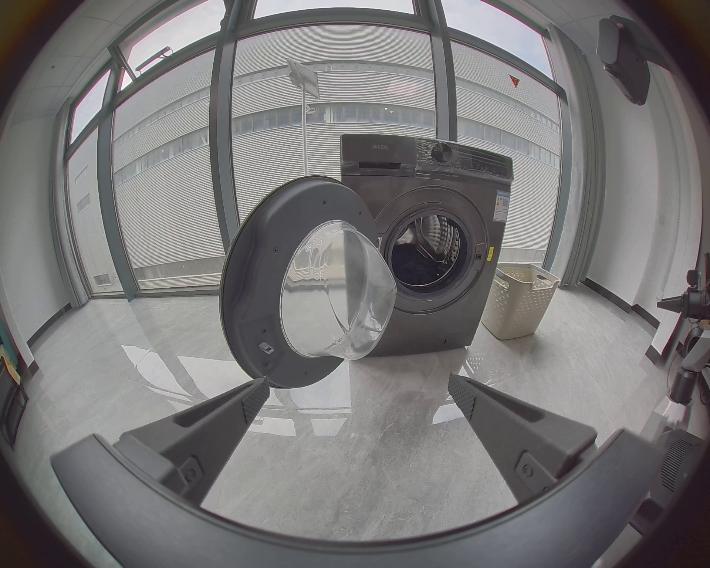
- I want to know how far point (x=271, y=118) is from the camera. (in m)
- 0.933 m or so.
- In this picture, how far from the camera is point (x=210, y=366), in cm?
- I'd estimate 72.5 cm.
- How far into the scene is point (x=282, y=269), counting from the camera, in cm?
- Roughly 27.2 cm from the viewpoint.
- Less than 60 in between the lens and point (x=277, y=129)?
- yes
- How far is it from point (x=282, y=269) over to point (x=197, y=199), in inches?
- 57.4 in
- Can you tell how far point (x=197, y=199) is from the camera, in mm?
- Its depth is about 1093 mm.
